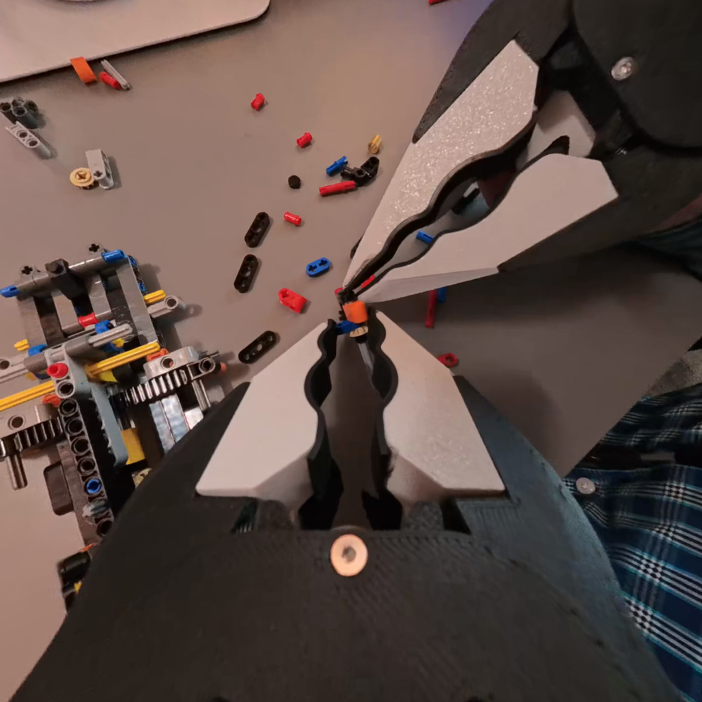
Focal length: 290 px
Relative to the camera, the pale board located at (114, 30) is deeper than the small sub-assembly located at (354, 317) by 0.064 m.
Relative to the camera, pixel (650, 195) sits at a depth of 0.095 m.
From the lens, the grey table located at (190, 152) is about 0.188 m away.
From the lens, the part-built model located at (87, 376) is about 0.127 m away.
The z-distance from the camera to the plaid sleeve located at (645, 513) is 0.146 m.
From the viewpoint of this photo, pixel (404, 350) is 0.108 m away.
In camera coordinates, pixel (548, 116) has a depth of 0.108 m.
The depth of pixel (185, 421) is 0.141 m.
